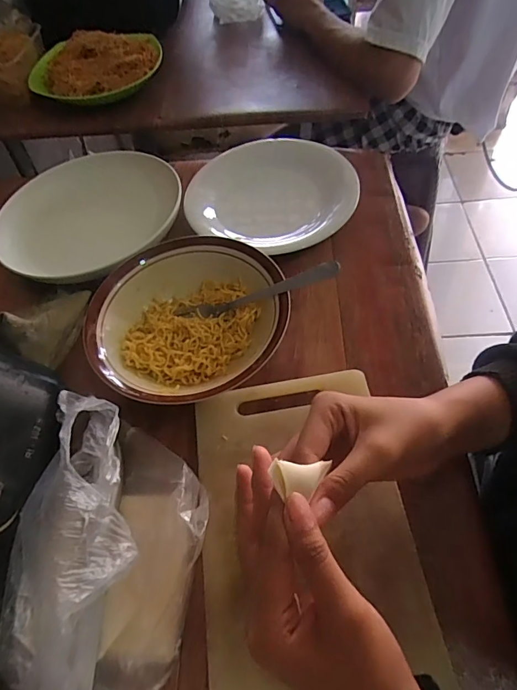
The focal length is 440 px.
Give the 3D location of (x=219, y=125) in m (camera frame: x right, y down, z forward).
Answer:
(-0.064, -0.355, 0.710)

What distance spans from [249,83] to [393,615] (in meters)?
0.76

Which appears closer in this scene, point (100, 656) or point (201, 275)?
point (100, 656)

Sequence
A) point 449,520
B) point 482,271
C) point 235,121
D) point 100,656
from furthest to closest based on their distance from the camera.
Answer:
point 482,271 → point 235,121 → point 449,520 → point 100,656

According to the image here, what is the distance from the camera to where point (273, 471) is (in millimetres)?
204

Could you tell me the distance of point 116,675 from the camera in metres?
0.27

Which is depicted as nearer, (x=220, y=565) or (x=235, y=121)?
(x=220, y=565)

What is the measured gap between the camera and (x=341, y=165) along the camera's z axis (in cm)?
51.4

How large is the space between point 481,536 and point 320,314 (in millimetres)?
225

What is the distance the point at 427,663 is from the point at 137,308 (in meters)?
0.36

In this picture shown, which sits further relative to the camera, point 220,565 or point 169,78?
point 169,78

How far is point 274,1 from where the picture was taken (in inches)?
32.61

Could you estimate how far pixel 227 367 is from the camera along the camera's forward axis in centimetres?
39.1

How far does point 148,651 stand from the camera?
272mm

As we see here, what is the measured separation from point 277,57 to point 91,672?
0.90m

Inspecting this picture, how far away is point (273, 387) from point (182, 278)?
0.474ft

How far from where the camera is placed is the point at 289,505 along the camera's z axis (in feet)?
0.69

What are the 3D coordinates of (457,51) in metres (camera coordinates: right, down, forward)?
(0.350, -0.516, 0.773)

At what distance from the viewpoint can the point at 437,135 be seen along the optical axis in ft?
3.13

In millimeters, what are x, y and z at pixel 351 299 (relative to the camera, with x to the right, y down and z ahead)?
(92, -45, 436)

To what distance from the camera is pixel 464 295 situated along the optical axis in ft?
4.61

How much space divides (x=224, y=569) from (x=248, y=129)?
0.66 m

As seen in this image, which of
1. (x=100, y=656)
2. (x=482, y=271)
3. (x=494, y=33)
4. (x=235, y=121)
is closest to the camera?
(x=100, y=656)
